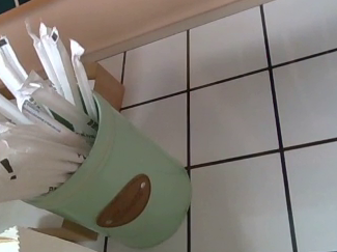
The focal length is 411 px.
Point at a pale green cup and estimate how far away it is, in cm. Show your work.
Location: (124, 183)
Edges: (93, 230), (150, 139)
Apparent size = √((150 - 93)² + (230 - 139)²) = 107 px
Physical size ≈ 9.6 cm
Depth = focal length · physical size / apparent size = 411 · 9.6 / 107 = 36.9 cm
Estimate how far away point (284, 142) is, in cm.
39.9
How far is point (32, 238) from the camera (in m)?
0.138
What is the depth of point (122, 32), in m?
0.610
